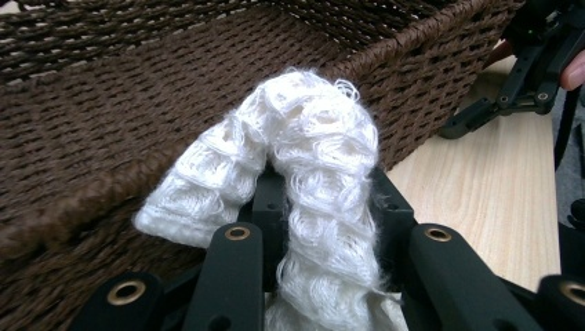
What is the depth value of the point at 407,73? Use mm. 142mm
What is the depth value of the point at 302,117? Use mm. 75mm
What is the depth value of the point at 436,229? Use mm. 72mm
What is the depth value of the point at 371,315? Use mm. 72mm
